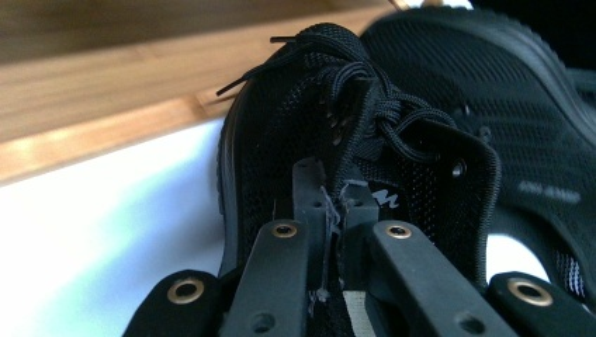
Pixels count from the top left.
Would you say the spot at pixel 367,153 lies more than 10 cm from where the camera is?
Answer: yep
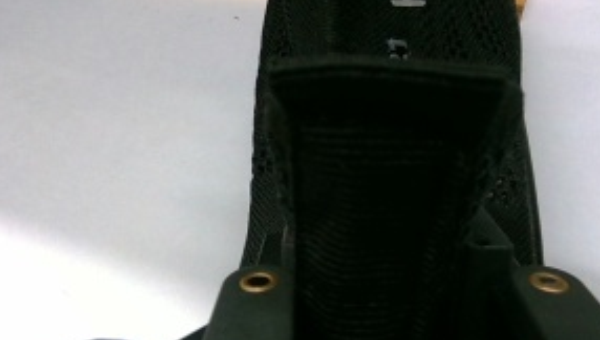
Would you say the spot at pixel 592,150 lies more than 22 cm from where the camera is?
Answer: nope
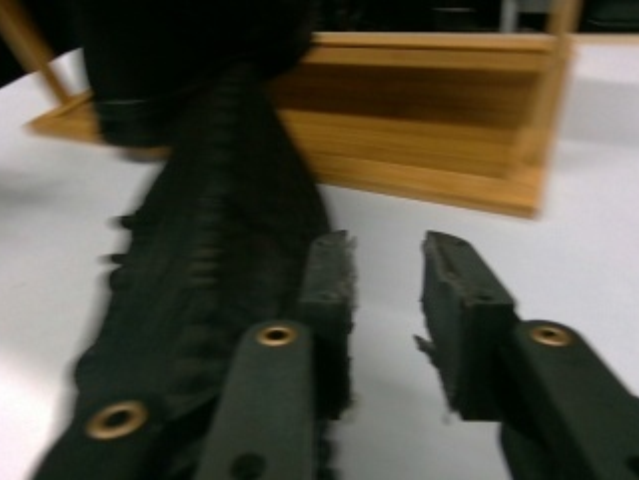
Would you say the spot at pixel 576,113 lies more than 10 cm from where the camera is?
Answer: yep
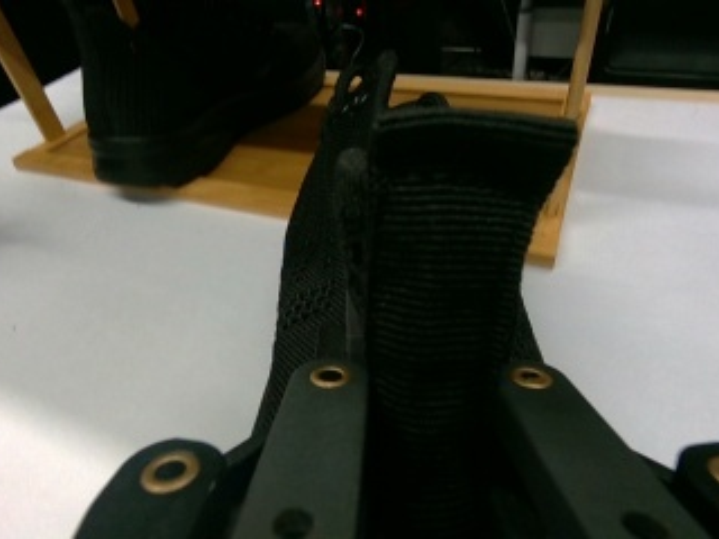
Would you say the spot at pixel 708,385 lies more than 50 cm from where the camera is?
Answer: nope
